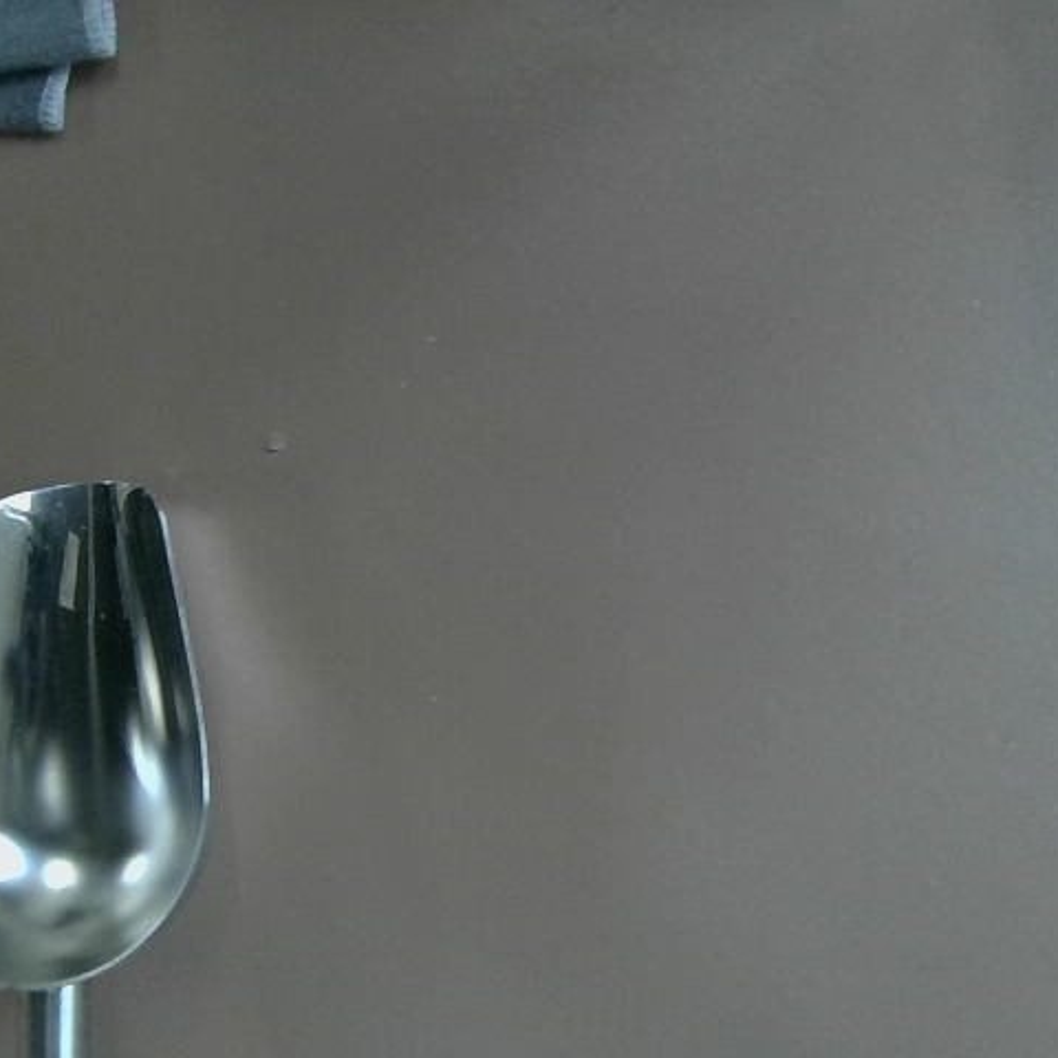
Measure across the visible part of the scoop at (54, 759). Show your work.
Physical size ≈ 14.9 cm
Edge pixels: (9, 988), (110, 483)
Size in pixels = √((110 − 9)² + (988 − 483)²) = 515 px
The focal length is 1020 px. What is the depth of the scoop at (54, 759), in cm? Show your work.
Depth = focal length × physical size / size in pixels = 1020 × 14.9 / 515 = 29.5 cm
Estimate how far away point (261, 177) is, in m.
0.331
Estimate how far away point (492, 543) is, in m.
0.320
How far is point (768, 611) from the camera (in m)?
0.314
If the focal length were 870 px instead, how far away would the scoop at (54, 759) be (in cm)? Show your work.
Depth = focal length × physical size / size in pixels = 870 × 14.9 / 515 = 25.2 cm
